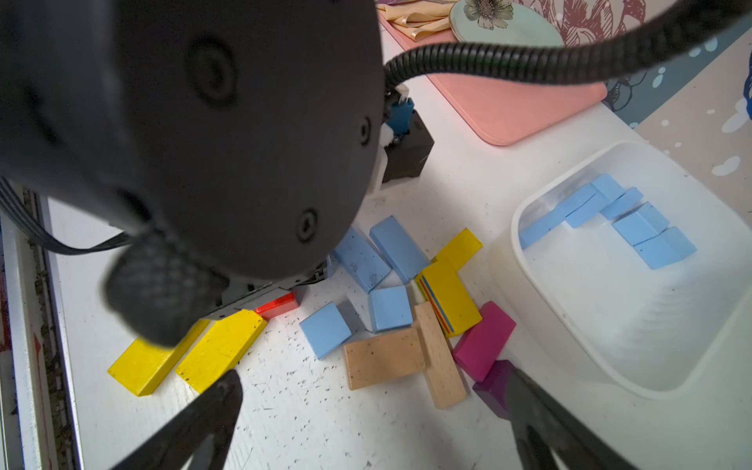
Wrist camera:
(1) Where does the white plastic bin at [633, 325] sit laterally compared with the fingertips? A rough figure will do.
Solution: 259 mm right.
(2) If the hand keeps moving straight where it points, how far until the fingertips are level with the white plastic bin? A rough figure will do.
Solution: 137 mm.
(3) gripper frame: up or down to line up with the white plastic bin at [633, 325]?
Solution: Down.
